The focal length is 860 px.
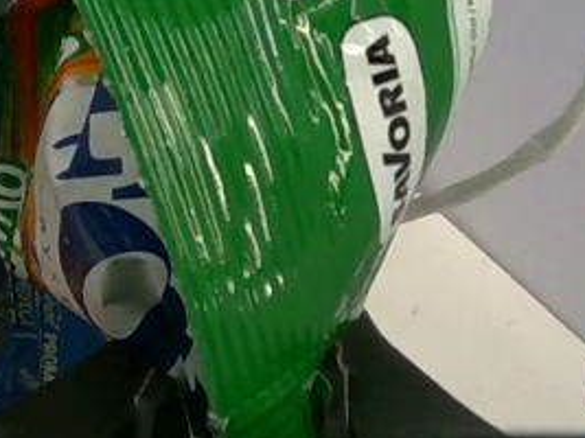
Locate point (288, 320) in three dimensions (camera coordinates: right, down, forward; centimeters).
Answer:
(0.0, 1.0, 9.0)

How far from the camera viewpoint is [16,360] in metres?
0.171

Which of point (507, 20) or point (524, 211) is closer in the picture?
point (507, 20)

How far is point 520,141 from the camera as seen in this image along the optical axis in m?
0.485

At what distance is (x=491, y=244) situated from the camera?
565 mm

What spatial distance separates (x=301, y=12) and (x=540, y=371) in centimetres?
50.6

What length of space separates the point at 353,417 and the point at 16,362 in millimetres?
107

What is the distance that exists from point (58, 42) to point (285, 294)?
0.038 m

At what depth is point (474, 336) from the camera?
0.537 metres

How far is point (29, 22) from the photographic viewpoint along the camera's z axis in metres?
0.097

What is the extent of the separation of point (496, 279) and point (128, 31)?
0.506 meters

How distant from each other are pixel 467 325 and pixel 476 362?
0.023 m

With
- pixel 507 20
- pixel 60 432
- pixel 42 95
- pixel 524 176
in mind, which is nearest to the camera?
pixel 60 432

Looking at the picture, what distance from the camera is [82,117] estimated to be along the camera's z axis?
0.092 m

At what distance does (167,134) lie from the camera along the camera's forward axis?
81 mm

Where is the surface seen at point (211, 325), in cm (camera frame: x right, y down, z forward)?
(-0.8, 1.0, 8.4)

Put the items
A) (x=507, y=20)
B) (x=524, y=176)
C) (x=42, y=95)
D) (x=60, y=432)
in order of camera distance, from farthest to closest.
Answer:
(x=524, y=176)
(x=507, y=20)
(x=42, y=95)
(x=60, y=432)

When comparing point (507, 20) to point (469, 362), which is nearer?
point (507, 20)

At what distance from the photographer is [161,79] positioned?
8.1 centimetres

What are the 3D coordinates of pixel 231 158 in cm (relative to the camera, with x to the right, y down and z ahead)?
(-0.6, -0.6, 8.4)

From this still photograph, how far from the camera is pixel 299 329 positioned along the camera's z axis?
9.1 cm

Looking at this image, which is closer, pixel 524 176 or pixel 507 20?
pixel 507 20

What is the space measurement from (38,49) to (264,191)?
0.106 ft
